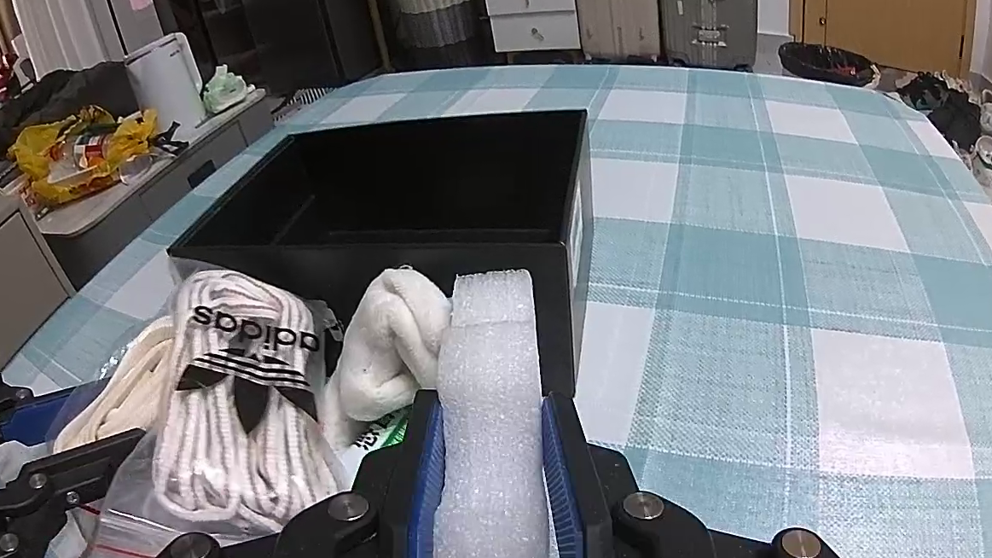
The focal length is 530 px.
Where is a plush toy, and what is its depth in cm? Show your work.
Location: (386, 356)
Endpoints: (369, 425), (418, 272)
Size in pixels = √((418 − 369)² + (425 − 272)²) = 161 px
Real size ≈ 5.3 cm
Depth = focal length × real size / size in pixels = 530 × 5.3 / 161 = 17.4 cm
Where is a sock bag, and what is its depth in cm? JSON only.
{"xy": [246, 398], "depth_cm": 14.4}
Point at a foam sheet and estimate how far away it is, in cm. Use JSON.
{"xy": [491, 433], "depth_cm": 10.8}
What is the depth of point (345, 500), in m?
0.08
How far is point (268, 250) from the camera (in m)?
0.18
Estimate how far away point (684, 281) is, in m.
0.25
